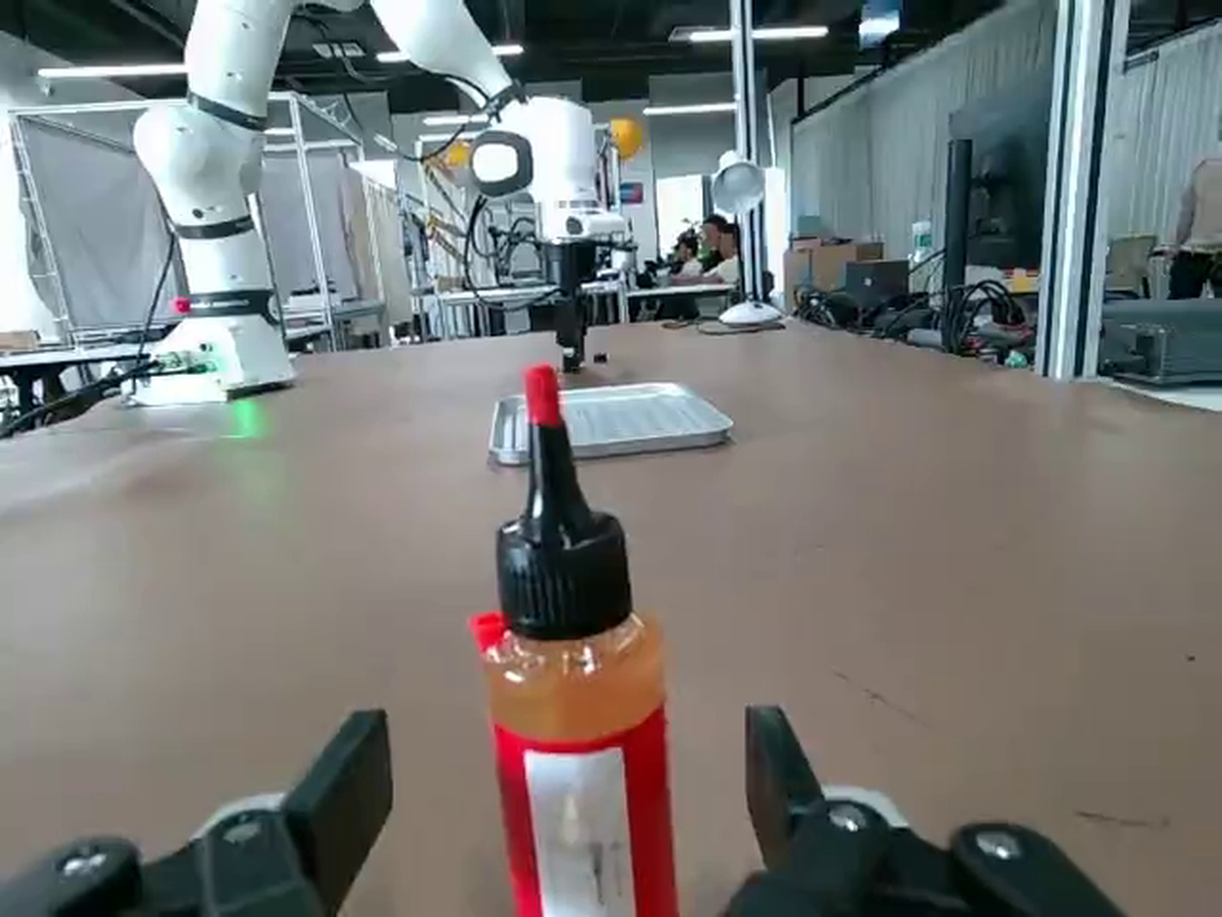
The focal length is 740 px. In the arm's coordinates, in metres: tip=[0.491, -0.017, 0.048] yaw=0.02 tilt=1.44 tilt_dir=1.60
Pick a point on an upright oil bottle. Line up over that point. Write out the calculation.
Upright oil bottle: at (575, 726)
Going straight down, the gripper lands: below the picture
Gap right in the picture ≈ 0.004 m
Gap up in the picture ≈ -0.033 m, ignoring height (the point only appears above the landing spot because of the viewpoint)
Picture right, in the arm's axes = (cos(yaw), sin(yaw)) = (cos(0.02), sin(0.02)) = (1.000, 0.020)
Picture up, in the arm's axes = (-sin(yaw), cos(yaw)) = (-0.020, 1.000)
Move = gap right × picture right + gap up × picture up = 0.004 × (1.000, 0.020) + (-0.033) × (-0.020, 1.000) = (0.005, -0.033) m
Target = tip + move = (0.491, -0.017) + (0.005, -0.033) = (0.496, -0.050) m
Distance to move = √(0.005² + (-0.033)²) = 0.033 m
Lined up before moving (within 0.02 m)? 0.033 ≥ 0.02, so no
